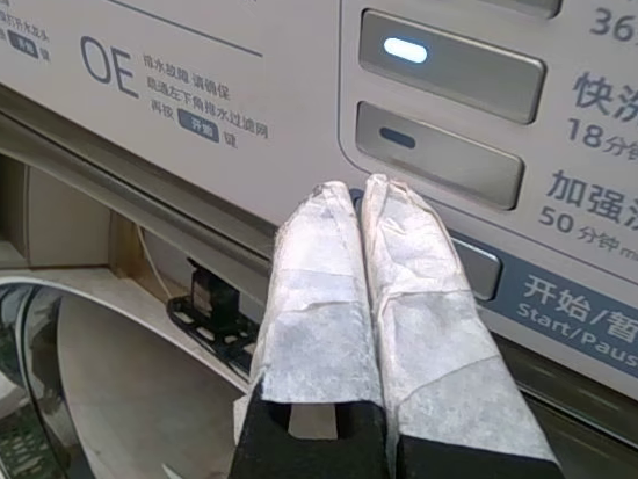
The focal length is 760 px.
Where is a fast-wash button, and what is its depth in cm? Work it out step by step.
Location: (419, 147)
Opposite edges: (357, 126), (518, 186)
Apparent span = sqrt((518 - 357)^2 + (186 - 126)^2) = 172 px
Actual span ≈ 2.8 cm
Depth = focal length * actual span / apparent span = 760 * 2.8 / 172 = 12.4 cm
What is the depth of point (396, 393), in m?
0.084
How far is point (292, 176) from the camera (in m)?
0.142
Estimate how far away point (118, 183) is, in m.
0.189
